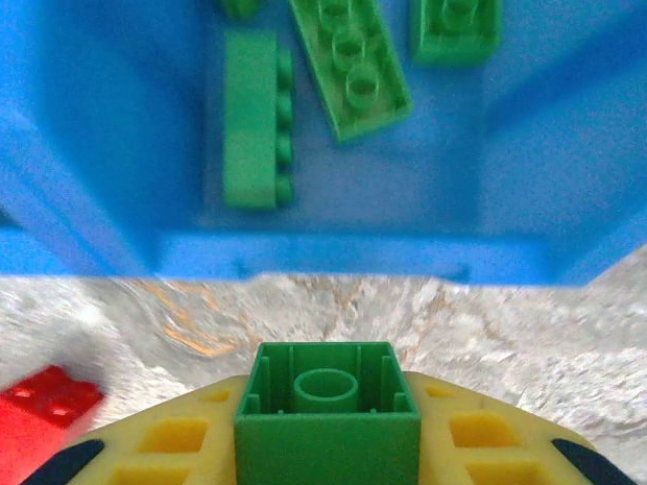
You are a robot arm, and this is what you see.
Give me the range from the camera to the point at (241, 451). Report lengths in cm. Roughly is fine. 7 centimetres
Can you see whether the point at (271, 178) or the point at (517, 442) is farther from the camera? the point at (271, 178)
I'd like to know which is nearer the camera: the point at (322, 16) or the point at (477, 259). the point at (477, 259)
What depth would a depth sensor at the camera report for the point at (135, 437)? Report lengths in cm. Roughly is fine. 7 centimetres
What is the depth value of the point at (20, 311)? Report lengths in cm. Roughly is fine. 18 centimetres
Determine the distance from the point at (322, 16) to the point at (241, 451). Report lengths in cm. Roughly is fine. 16 centimetres
